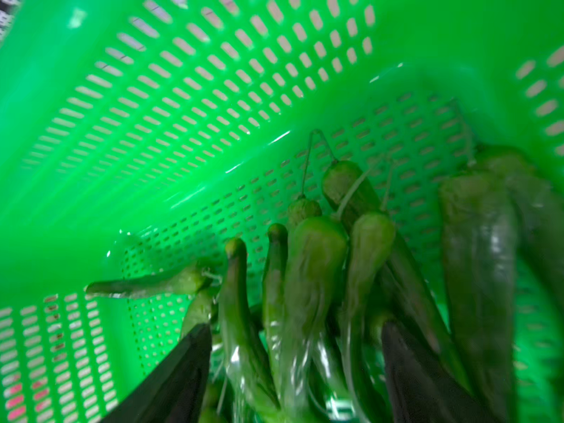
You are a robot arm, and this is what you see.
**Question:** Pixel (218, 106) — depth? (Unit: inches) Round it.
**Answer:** 5

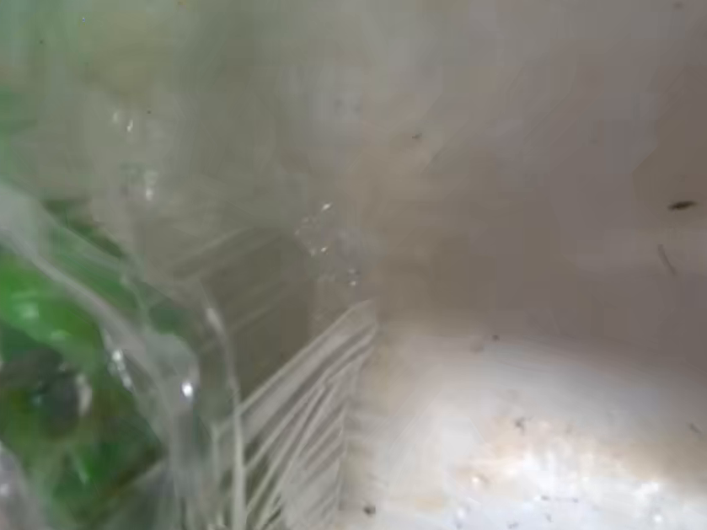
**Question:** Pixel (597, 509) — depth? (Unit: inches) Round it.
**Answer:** 5

